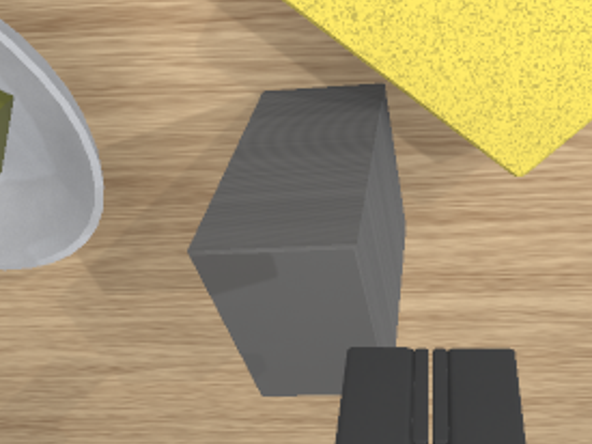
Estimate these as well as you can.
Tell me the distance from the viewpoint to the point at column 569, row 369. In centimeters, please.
The depth is 29.5 centimetres.
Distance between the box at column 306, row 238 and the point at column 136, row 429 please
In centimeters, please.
Roughly 31.8 centimetres.
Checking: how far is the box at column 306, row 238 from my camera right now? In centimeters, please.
Close to 15.2 centimetres.
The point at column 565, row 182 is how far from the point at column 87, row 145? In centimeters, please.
About 17.5 centimetres.
